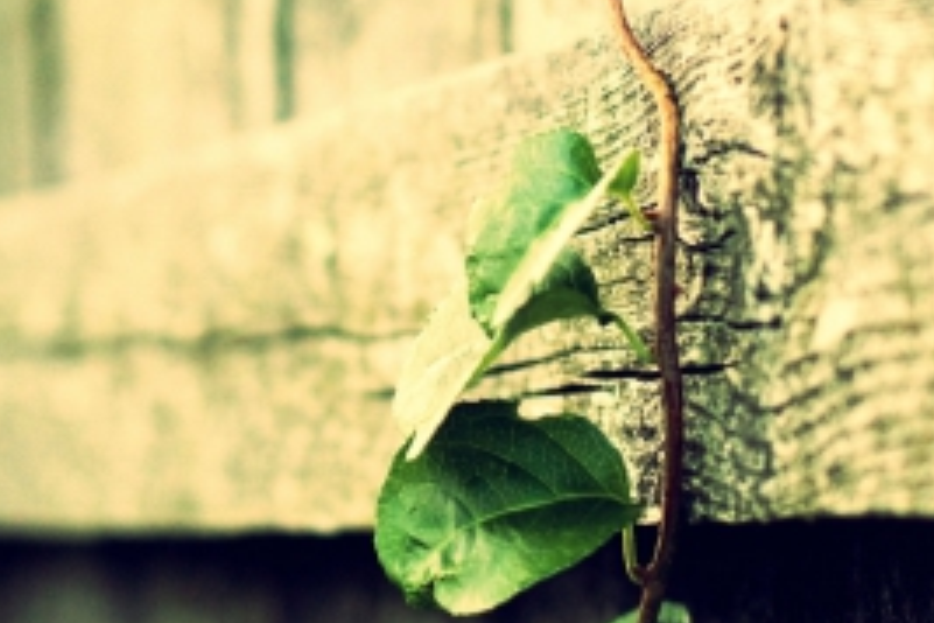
Prompt: For this image, determine the depth of the green leaf located at <498, 505>. Report lengths in millimetres.
Response: 465 mm.

Prompt: What does the green leaf located at <498, 505> measure across in millimetres?
Response: 37 mm.

